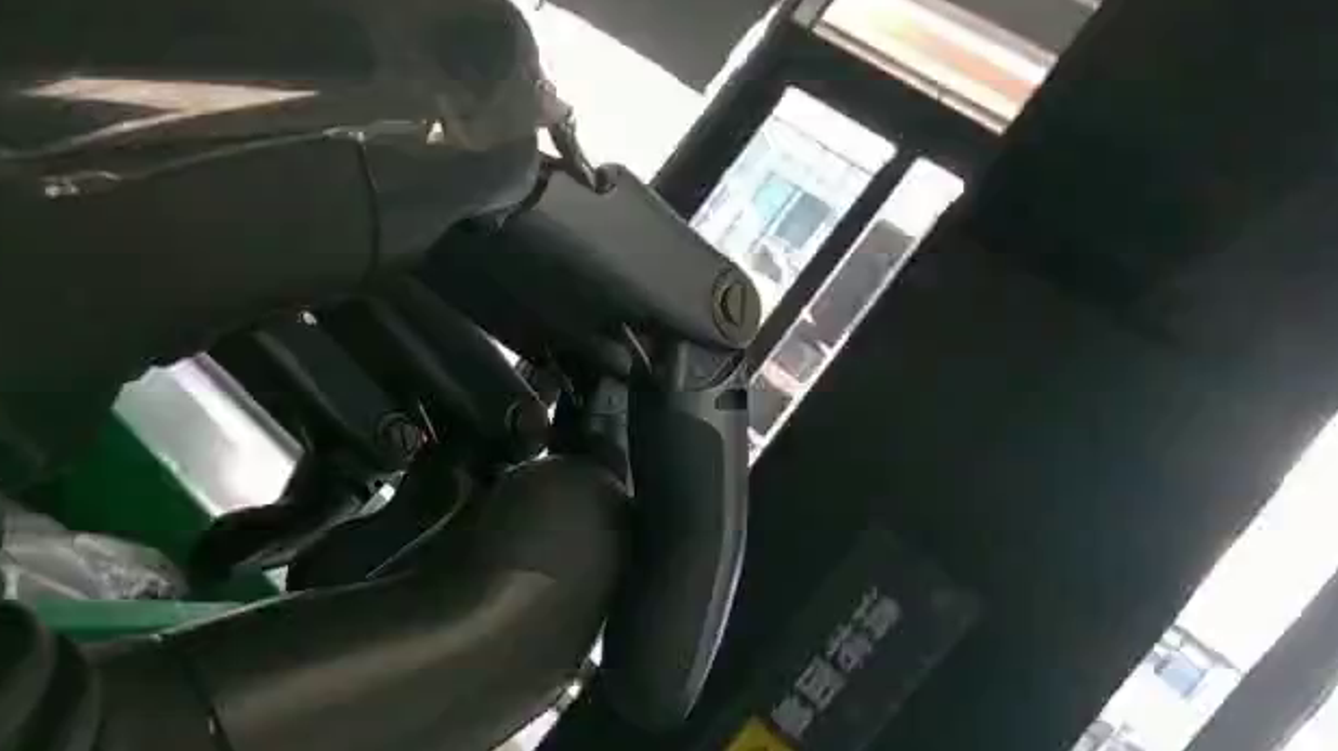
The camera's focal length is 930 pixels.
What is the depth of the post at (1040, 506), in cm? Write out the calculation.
Actual size: about 17.2 cm
Edges: (843, 348), (1175, 615)
Apparent size = sqrt((1175 - 843)^2 + (615 - 348)^2) = 426 px
Depth = focal length * actual size / apparent size = 930 * 17.2 / 426 = 37.5 cm
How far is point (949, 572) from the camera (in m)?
0.383
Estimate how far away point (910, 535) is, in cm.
38.9
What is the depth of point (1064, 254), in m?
0.388
